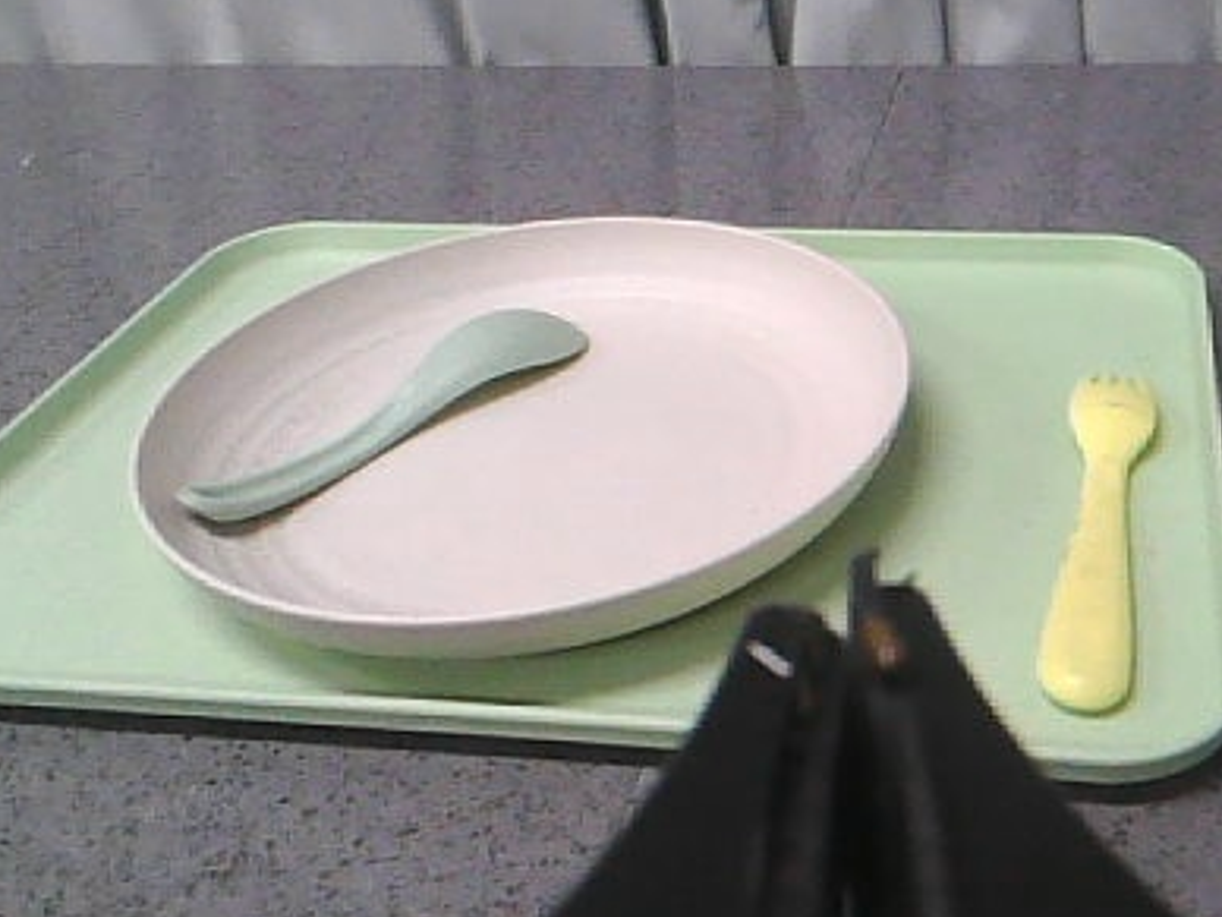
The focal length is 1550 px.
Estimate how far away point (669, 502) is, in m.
0.453
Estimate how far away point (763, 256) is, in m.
0.539
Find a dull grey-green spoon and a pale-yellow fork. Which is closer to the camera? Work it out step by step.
Dull grey-green spoon: pixel (385, 411), depth ≈ 48.9 cm
Pale-yellow fork: pixel (1103, 534), depth ≈ 41.9 cm
Comparison: 41.9 < 48.9
Closer: pale-yellow fork
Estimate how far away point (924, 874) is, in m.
0.077
